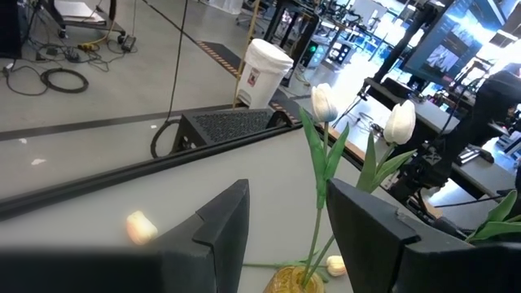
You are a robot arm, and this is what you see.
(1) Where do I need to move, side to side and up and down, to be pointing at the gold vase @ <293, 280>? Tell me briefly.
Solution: Just 1.1 inches right and 8.2 inches down.
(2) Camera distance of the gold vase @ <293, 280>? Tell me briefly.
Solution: It's roughly 12.8 inches from the lens.
